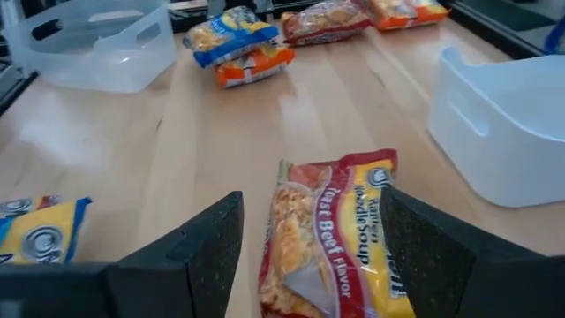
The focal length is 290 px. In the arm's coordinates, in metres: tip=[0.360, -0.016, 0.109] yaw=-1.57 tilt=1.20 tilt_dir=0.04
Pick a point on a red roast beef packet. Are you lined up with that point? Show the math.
Red roast beef packet: at (332, 231)
Going straight down, the gripper lands at: (313, 301)
Error right in the image ≈ 0.015 m
Error up in the image ≈ 0.042 m
Image right, in the arm's axes = (cos(yaw), sin(yaw)) = (cos(-1.57), sin(-1.57)) = (0.001, -1.000)
Image up, in the arm's axes = (-sin(yaw), cos(yaw)) = (1.000, 0.001)
Move = error right · image right + error up · image up = 0.015 · (0.001, -1.000) + 0.042 · (1.000, 0.001) = (0.042, -0.015) m
Goal = tip + move = (0.360, -0.016) + (0.042, -0.015) = (0.402, -0.031) m
Distance to move = √(0.042² + (-0.015)²) = 0.045 m
Lined up (within 0.02 m)? 0.045 ≥ 0.02, so no
